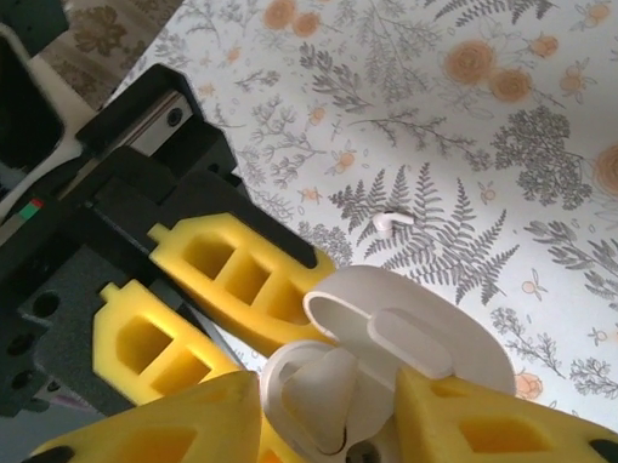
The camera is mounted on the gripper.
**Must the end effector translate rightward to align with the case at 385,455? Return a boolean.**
True

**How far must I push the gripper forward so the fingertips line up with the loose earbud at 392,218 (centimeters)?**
26.6

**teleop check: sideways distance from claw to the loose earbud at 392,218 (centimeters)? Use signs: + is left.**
-5.7

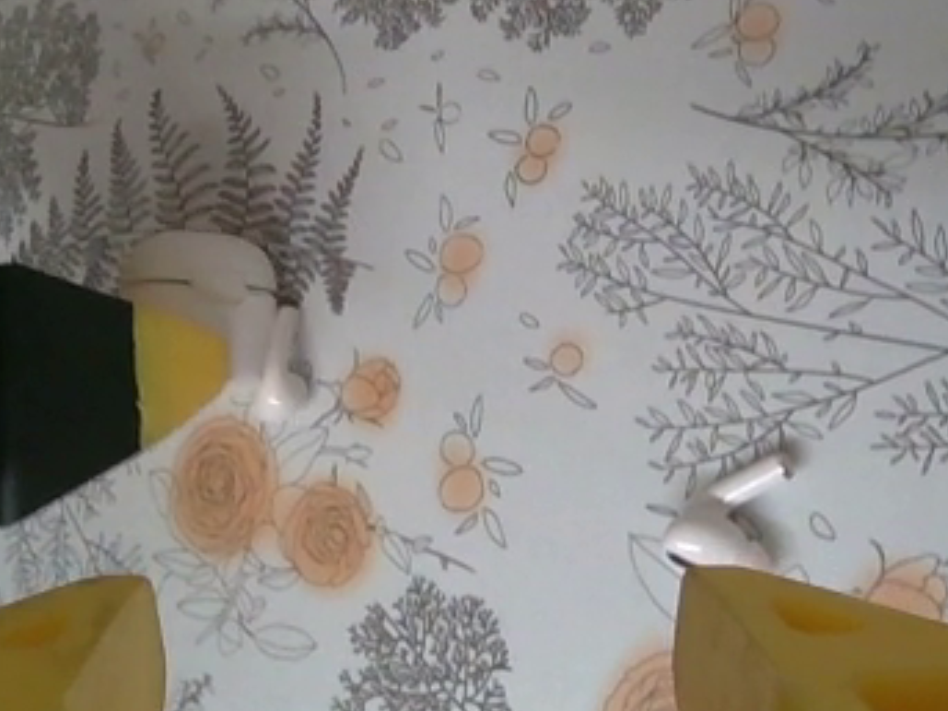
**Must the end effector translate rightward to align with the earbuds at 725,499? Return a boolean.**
True

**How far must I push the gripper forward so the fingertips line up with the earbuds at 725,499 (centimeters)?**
11.4

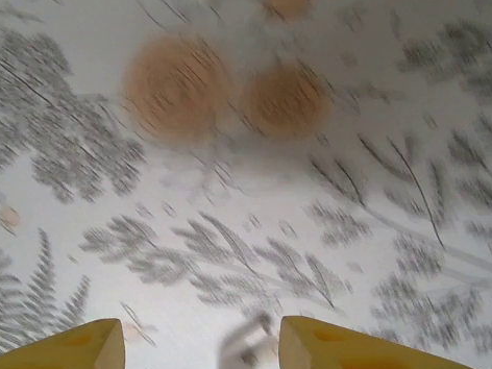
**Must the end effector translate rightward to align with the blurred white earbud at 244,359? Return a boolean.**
True

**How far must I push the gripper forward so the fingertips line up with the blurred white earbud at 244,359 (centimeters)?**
5.2

